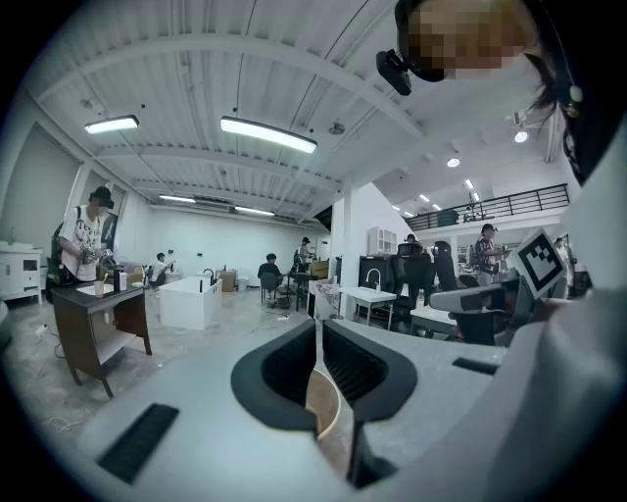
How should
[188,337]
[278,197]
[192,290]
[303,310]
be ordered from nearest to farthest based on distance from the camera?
1. [188,337]
2. [192,290]
3. [303,310]
4. [278,197]

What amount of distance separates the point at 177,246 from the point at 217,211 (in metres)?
1.741

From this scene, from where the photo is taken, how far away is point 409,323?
5.418 feet

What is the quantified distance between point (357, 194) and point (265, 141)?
174.6 centimetres

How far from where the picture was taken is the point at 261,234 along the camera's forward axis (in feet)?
16.046

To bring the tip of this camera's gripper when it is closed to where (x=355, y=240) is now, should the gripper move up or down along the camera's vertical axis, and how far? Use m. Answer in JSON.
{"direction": "up", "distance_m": 0.207}

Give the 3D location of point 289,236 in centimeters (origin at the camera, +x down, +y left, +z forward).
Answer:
(-47.0, 95.0, 532.7)

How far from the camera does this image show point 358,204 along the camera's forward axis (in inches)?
101.35

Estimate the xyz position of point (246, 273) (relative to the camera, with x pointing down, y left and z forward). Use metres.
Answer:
(0.782, 2.302, 4.634)

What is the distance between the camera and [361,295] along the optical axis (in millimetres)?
1709

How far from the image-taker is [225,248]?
14.400ft

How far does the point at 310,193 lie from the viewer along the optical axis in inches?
138.98

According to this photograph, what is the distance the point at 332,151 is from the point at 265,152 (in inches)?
42.42

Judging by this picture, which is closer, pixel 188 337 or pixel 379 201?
pixel 188 337

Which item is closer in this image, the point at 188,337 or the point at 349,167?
the point at 188,337

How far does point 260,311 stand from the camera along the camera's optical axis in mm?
2777

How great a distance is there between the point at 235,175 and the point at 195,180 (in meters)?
1.147

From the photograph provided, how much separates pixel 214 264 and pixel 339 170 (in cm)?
450.5

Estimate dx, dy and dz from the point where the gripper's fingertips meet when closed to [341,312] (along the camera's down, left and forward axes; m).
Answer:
(0.967, -0.413, 2.171)

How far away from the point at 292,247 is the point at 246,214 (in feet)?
6.454

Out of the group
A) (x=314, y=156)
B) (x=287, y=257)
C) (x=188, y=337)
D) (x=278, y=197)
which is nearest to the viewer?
(x=188, y=337)

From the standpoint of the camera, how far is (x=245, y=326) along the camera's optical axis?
2.022 m

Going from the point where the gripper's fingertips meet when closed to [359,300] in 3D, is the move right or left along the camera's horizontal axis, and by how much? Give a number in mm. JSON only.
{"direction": "right", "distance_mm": 549}

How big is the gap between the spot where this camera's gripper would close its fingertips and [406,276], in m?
1.909

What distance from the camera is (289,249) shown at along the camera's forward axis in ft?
17.384

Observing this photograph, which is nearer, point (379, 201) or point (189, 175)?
point (189, 175)

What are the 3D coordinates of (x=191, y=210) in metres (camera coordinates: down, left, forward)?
(-1.211, 3.810, 3.690)
